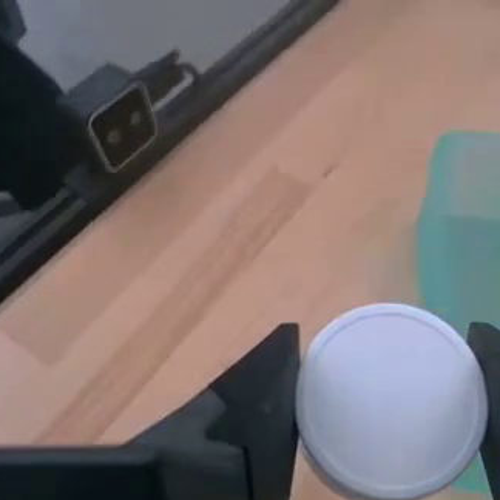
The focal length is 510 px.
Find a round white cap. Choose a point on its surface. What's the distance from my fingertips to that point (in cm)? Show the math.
Where the fingertips would meet: at (374, 365), depth ≈ 10.9 cm
Round white cap: at (388, 403), depth ≈ 9.2 cm
Forward = object depth - fingertip depth = 9.2 - 10.9 = -1.7 cm
Right of the fingertips ≈ 0.1 cm
Down from the fingertips ≈ 0.4 cm
Distance = √(forward² + right² + down²) = √((-1.7)² + 0.1² + 0.4²) = 1.7 cm
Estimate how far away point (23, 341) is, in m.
0.27
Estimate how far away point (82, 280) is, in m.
0.29
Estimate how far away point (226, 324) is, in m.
0.28
